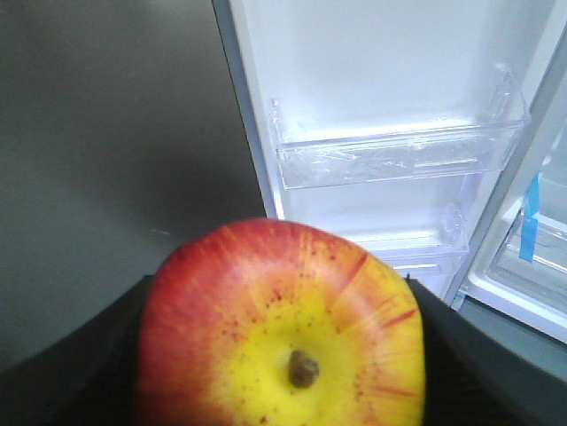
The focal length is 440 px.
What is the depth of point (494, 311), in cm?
109.7
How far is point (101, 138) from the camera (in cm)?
164.0
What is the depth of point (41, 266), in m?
1.343
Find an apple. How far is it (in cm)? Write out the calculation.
Location: (276, 324)
Edge pixels: (142, 322), (420, 322)
Span in the image = 420 - 142 = 278 px
Physical span ≈ 6.0 cm
Distance = focal length × physical span / span in the image = 440 × 6.0 / 278 = 9.5 cm
